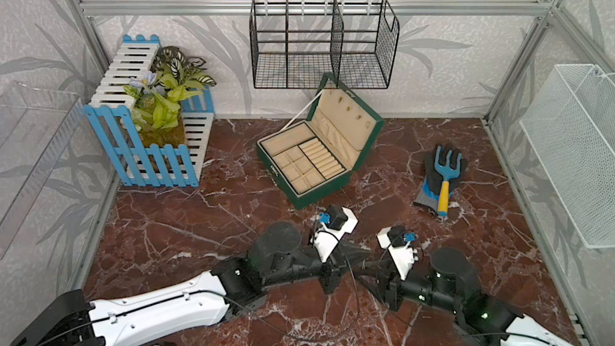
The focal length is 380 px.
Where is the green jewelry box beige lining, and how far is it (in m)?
(308, 159), 1.052 m
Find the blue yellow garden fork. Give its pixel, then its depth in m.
(447, 171), 1.074 m
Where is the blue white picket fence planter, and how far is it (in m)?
(110, 112), 0.864 m
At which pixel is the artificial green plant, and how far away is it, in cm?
(156, 96), 89.9 cm
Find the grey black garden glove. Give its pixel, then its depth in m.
(427, 200), 1.030 m
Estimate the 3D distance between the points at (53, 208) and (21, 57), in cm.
34.9
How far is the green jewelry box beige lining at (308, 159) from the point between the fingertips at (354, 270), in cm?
36.6
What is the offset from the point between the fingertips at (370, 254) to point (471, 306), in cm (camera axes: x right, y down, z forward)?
15.8, 7.3, -5.2
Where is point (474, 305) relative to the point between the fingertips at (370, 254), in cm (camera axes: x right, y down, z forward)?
16.6, 7.3, -4.5
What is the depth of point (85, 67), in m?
1.030
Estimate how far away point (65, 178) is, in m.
0.943
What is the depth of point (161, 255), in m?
0.936
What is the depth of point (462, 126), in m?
1.213
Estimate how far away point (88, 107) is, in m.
0.865
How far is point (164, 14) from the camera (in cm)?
100.6
